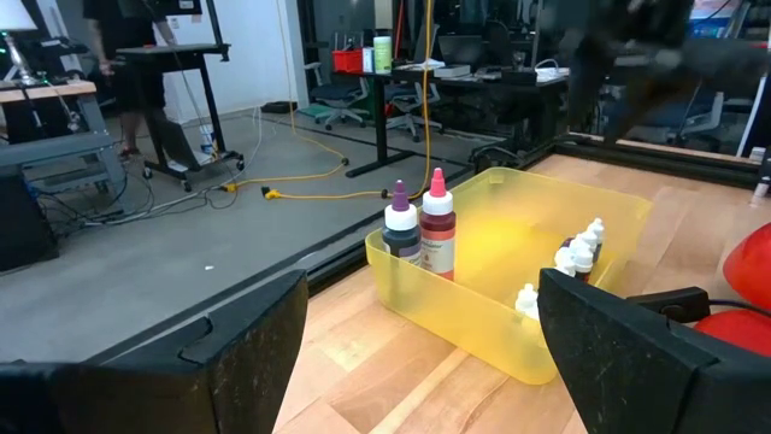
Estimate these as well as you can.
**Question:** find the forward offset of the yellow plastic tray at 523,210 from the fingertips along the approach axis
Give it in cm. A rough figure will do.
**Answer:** about 38 centimeters

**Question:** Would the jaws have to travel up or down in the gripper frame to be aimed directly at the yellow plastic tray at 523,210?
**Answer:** down

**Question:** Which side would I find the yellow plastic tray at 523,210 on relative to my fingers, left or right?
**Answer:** right

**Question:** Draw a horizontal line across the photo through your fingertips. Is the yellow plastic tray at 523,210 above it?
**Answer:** yes

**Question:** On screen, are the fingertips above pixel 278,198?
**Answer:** no

